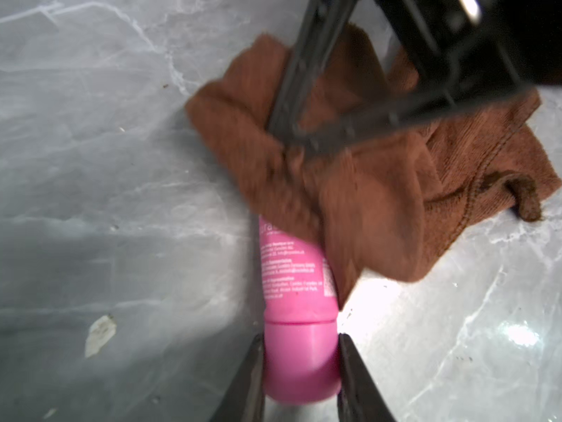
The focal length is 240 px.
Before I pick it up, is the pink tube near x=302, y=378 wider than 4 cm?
No
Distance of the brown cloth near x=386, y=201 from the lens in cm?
11.3 cm
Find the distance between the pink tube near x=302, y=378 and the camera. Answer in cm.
8.2 cm
